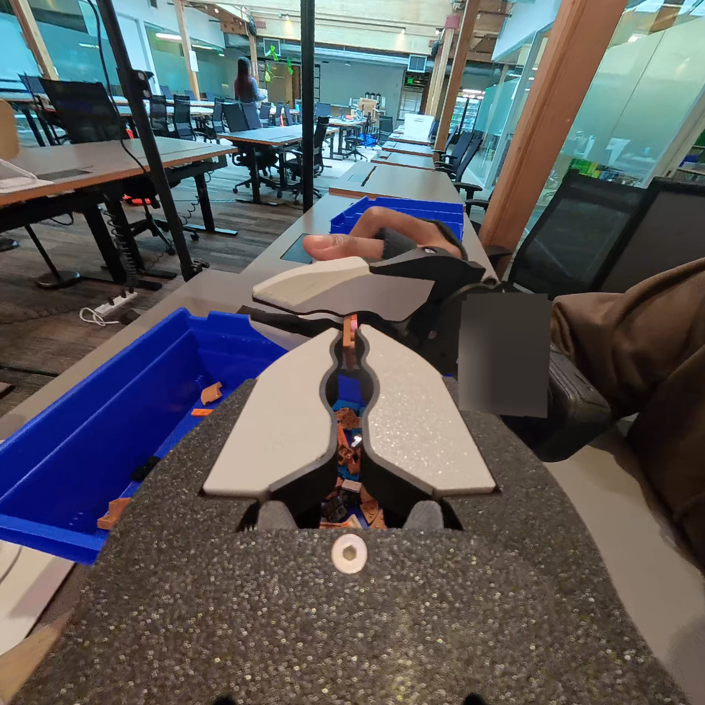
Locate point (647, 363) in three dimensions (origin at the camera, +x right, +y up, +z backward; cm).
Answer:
(30.7, -1.2, -30.7)

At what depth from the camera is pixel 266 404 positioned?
8.6 centimetres

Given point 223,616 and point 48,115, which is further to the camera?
point 48,115

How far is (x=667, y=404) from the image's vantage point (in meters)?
0.302

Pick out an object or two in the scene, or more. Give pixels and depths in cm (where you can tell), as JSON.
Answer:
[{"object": "long brown plate", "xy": [348, 341]}, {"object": "table", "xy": [213, 293], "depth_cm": 58.4}, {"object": "blue bin", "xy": [95, 400], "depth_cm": 23.3}]

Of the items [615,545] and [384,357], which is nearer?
[384,357]

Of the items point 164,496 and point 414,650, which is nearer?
point 414,650

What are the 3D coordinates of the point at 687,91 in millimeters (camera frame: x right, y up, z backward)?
(2377, 1855, -2100)

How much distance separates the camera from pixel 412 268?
0.481 feet

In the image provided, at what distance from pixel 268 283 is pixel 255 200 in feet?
14.529

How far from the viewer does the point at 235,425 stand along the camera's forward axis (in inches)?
3.11

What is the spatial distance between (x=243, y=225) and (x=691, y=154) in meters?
4.188

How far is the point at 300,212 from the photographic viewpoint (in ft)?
12.521

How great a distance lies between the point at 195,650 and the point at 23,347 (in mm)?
2311

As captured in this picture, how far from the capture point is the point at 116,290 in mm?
2065

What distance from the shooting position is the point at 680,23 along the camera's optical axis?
226.8cm

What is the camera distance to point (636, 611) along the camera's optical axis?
0.255 m

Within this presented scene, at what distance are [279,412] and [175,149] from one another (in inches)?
114.58
